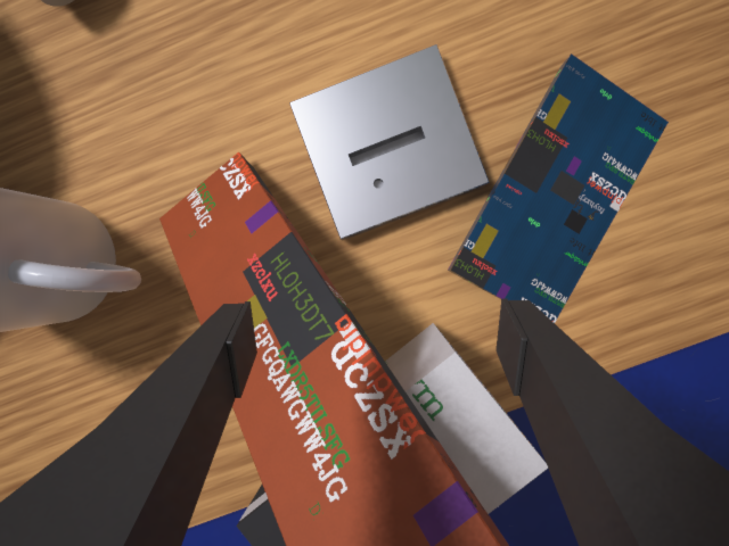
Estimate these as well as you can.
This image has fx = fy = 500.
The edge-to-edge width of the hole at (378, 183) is 5 mm.
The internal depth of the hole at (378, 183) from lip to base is 5 mm.
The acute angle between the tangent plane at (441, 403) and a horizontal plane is 0 degrees.
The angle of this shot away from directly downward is 3 degrees.
